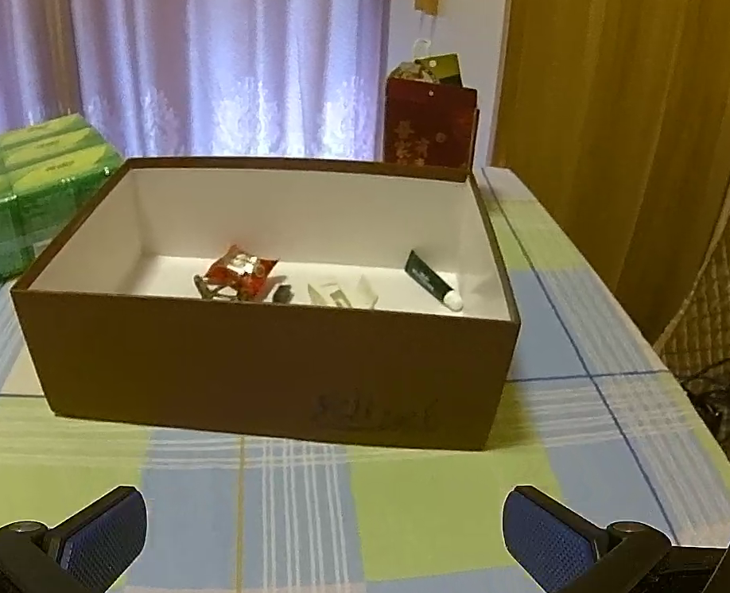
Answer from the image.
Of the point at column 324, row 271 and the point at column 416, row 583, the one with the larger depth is the point at column 324, row 271.
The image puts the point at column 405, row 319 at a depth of 0.349 metres.
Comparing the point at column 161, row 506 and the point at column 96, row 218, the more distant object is the point at column 96, row 218.
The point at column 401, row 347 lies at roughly 0.360 metres from the camera.
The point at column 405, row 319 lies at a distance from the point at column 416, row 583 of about 0.157 metres.
